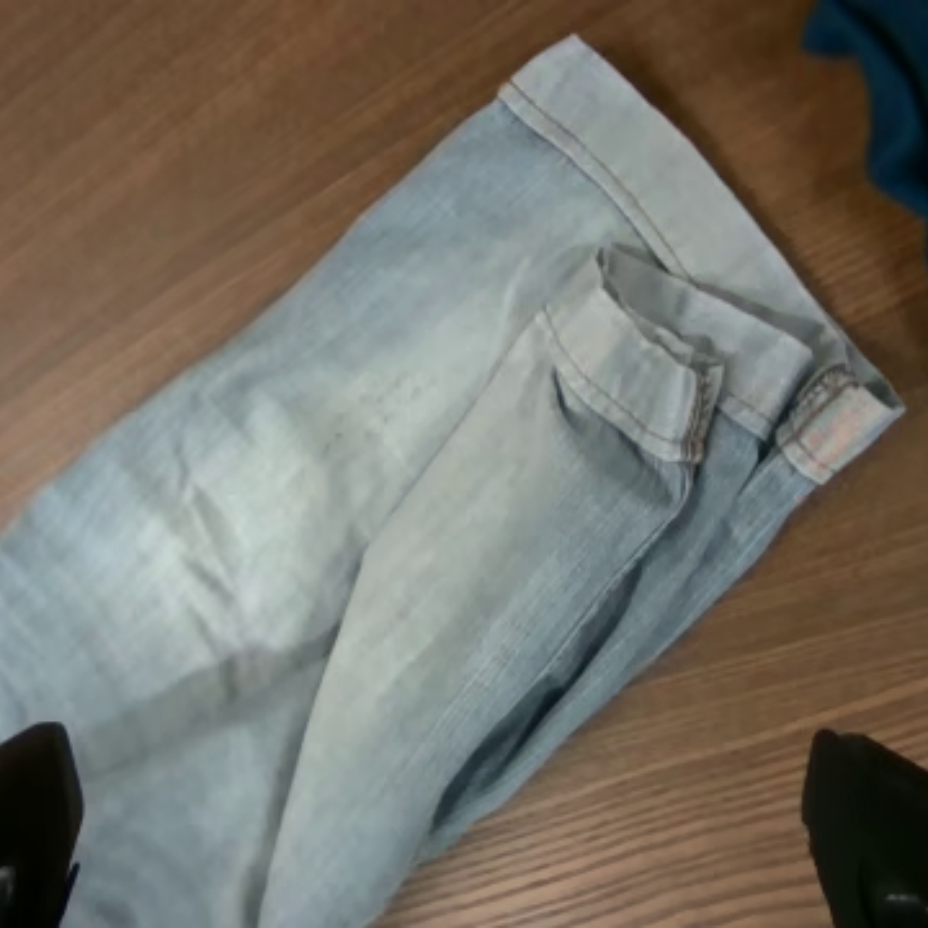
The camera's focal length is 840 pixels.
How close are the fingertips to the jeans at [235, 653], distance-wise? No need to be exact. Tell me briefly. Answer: The gap between the jaw tips and the jeans at [235, 653] is about 291 millimetres.
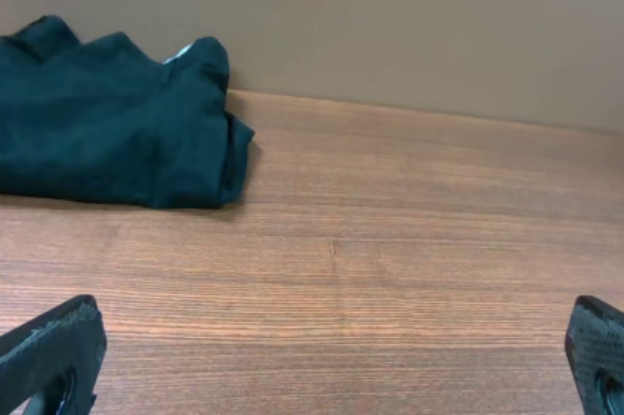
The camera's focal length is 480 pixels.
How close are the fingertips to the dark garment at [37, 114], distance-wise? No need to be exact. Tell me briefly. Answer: The gap between the jaw tips and the dark garment at [37, 114] is about 388 millimetres.
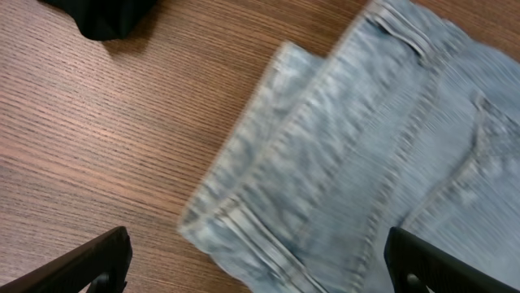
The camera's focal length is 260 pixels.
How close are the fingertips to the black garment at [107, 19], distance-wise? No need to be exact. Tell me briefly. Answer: The gap between the jaw tips and the black garment at [107, 19] is about 137 millimetres.
